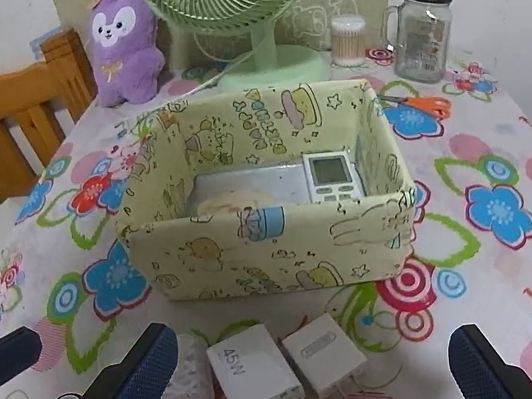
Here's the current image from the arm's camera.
The width of the small white adapter located at <324, 361> is forty millimetres.
The patterned storage box located at <267, 256> lies at a distance from the small white adapter located at <324, 361> of about seventy-eight millimetres.
Between the patterned storage box located at <267, 256> and the white remote located at <331, 177>, the one more in the foreground is the patterned storage box.
The estimated depth of the small white adapter located at <324, 361> from the camera is two hundred twenty-two millimetres.
